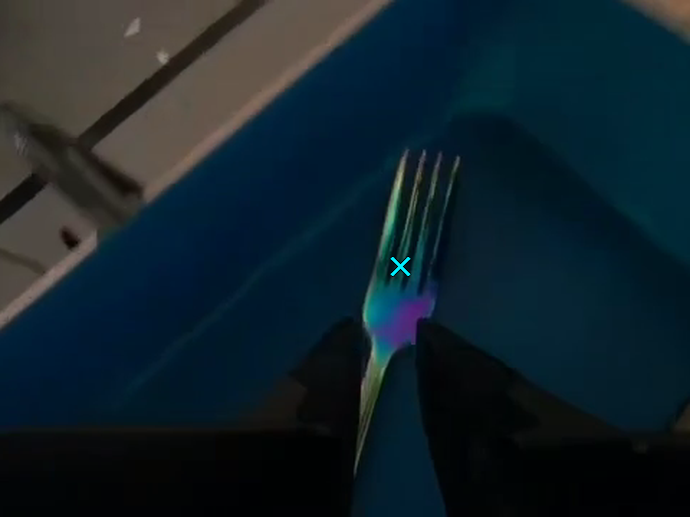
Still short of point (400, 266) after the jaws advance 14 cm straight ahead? no
